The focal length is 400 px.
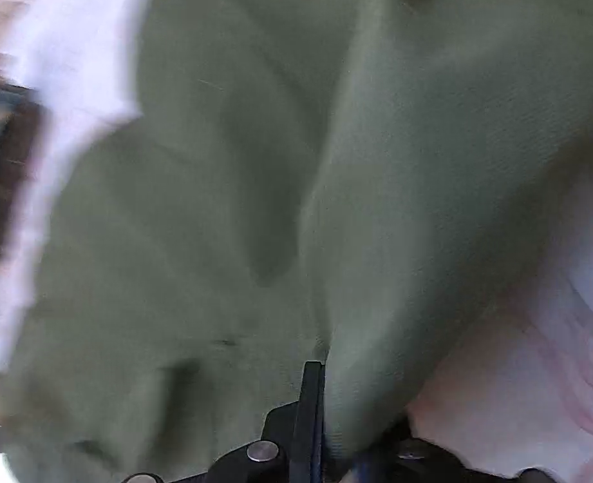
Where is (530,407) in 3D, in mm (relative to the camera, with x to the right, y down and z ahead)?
(75, 53, 104)

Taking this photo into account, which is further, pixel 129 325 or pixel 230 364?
pixel 129 325

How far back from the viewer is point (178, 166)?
0.208 metres

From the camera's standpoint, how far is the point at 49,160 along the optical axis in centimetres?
41.7

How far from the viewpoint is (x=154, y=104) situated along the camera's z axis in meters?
0.232

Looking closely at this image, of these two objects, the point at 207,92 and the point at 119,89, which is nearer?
the point at 207,92

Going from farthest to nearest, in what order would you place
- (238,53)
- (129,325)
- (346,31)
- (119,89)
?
(119,89) > (129,325) > (238,53) > (346,31)

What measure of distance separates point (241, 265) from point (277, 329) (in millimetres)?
34

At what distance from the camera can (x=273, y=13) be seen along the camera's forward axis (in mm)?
185

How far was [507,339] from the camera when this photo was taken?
113 mm

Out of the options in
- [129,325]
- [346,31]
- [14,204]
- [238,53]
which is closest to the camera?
[346,31]

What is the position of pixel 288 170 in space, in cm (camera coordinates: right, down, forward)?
(-0.4, -3.1, 17.1)

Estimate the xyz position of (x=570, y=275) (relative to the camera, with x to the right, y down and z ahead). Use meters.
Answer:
(0.085, 0.009, 0.102)

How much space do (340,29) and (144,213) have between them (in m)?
0.147

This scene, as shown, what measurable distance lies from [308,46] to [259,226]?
0.088 meters

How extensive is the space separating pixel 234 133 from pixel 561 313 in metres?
0.159

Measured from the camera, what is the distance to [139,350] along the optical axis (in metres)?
0.221

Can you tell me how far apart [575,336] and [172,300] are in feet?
0.616

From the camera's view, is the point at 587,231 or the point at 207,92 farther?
the point at 207,92

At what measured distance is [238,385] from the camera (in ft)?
0.570

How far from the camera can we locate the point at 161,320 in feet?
0.696

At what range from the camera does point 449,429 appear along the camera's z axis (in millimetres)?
121
